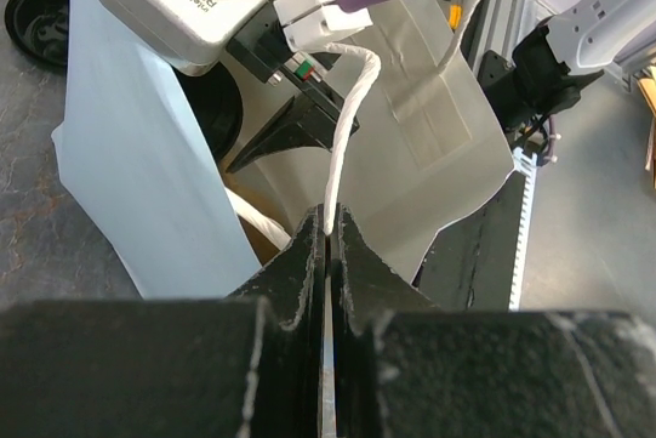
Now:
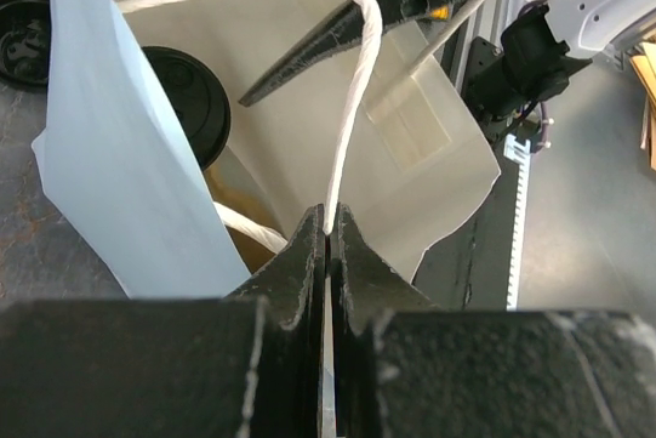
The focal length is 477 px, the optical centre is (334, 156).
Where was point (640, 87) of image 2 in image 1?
[647, 110]
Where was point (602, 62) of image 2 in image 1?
[610, 83]
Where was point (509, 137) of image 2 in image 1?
[517, 150]
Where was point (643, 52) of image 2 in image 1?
[650, 76]
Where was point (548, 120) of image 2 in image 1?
[555, 135]
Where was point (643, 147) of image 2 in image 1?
[647, 168]
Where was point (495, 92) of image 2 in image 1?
[505, 104]
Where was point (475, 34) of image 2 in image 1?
[487, 48]
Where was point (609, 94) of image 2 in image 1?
[616, 114]
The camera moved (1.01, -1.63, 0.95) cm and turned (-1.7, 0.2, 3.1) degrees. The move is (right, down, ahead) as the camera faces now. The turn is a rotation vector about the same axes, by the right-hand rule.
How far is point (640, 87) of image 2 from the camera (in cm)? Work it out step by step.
Same point in image 1: (647, 110)
Lens distortion: small
Corrected for the turn = (647, 110) rotated by (1.7, -0.2, -3.1) degrees = (642, 79)
Parallax in y = 79 − 87 = -8 px, too small to triangulate
Depth by eye ≈ 80.8 cm
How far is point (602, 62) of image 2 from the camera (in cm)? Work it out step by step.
Same point in image 1: (610, 83)
Lens distortion: small
Corrected for the turn = (610, 83) rotated by (1.7, -0.2, -3.1) degrees = (605, 54)
Parallax in y = 54 − 62 = -8 px, too small to triangulate
Depth by eye ≈ 78.8 cm
